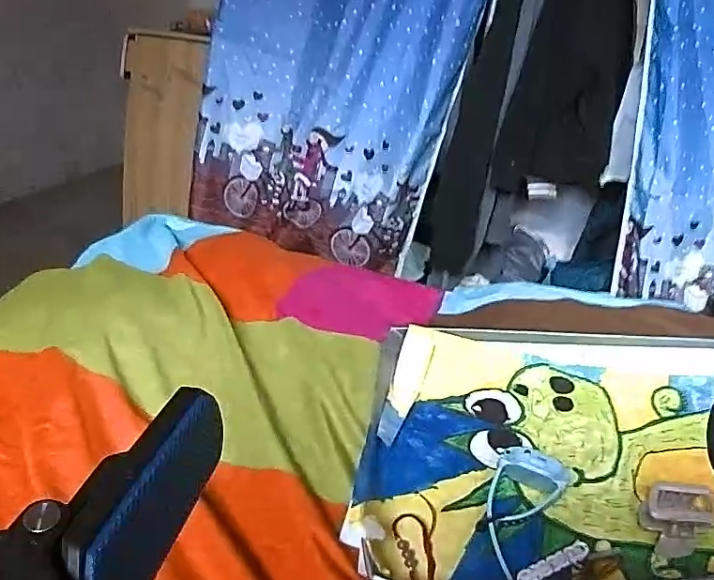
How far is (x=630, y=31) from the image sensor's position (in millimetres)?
1087

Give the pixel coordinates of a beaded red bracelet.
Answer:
(407, 543)

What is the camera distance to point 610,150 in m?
1.22

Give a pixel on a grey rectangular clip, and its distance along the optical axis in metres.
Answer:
[681,506], 0.377 metres

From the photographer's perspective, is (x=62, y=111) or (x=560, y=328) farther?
(x=62, y=111)

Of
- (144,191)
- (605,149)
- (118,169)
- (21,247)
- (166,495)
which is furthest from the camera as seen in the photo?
(118,169)

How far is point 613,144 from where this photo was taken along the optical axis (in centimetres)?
121.3

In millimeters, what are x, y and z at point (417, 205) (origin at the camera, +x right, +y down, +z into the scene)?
(132, -187, 1259)

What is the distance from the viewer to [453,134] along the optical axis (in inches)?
46.87

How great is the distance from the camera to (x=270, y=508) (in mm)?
427

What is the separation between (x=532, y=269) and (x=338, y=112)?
715mm

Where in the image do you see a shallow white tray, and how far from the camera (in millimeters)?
(554, 342), 533 millimeters

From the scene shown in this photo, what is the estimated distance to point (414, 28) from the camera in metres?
1.10

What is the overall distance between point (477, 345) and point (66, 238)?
187.3 cm

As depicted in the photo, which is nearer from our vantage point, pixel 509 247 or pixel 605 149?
pixel 605 149

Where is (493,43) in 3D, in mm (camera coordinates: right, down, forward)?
(273, -511, 1095)

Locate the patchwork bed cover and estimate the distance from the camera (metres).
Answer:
(156, 346), 0.546 metres

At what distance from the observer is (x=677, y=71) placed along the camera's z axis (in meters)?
0.96

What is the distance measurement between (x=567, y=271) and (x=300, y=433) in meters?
1.13

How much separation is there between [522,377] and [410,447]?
132 millimetres

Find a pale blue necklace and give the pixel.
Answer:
(522, 478)

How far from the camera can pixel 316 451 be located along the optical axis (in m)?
0.49
